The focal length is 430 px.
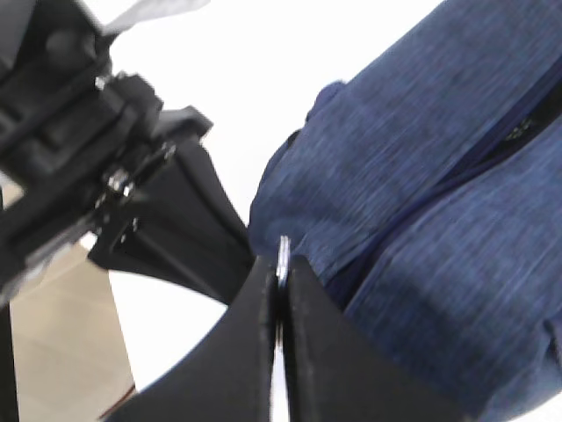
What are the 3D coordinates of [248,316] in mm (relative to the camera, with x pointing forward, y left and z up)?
(85, 7, -24)

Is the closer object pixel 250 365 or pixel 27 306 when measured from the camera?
pixel 250 365

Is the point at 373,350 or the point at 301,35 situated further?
the point at 301,35

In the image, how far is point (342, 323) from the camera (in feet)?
0.273

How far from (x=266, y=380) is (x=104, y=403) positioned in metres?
1.324

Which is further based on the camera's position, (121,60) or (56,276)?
(56,276)

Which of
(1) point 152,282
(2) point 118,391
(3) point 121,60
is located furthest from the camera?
(2) point 118,391

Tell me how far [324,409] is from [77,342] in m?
1.420

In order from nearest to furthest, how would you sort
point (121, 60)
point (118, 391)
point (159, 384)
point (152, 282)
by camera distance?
point (159, 384) → point (152, 282) → point (121, 60) → point (118, 391)

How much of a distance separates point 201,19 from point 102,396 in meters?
1.074

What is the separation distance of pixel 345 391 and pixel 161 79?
503 millimetres

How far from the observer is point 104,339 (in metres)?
1.254

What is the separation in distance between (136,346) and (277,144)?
215 millimetres

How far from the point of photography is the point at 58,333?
1301 mm

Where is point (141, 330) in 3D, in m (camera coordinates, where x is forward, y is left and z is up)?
(0.358, 0.117, -0.112)

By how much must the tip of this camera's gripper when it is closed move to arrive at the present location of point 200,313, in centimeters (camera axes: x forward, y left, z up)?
(22.9, 6.6, -7.1)

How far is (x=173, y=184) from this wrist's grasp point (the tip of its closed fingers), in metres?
0.075

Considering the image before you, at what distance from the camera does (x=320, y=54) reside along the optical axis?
45.6cm

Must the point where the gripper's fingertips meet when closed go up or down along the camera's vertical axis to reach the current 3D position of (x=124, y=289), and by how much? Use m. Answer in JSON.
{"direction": "down", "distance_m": 0.058}

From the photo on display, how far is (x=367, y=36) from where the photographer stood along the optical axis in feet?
1.477

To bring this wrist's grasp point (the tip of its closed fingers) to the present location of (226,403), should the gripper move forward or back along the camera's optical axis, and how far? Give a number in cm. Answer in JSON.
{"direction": "back", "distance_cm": 6.3}

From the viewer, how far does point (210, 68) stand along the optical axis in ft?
1.631

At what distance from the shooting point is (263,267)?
10.7 cm

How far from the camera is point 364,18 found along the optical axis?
465mm

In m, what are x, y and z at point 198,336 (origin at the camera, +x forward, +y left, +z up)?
(0.341, 0.067, -0.111)

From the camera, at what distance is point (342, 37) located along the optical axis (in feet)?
1.508
